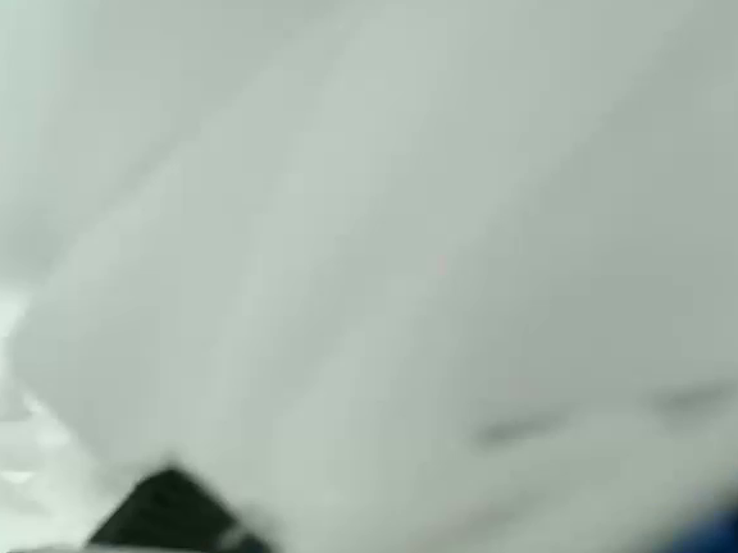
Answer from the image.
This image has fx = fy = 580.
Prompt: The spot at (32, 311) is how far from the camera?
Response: 0.159 m

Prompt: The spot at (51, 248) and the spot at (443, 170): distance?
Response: 0.104 m

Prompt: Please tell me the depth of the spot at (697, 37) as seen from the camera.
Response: 0.132 m

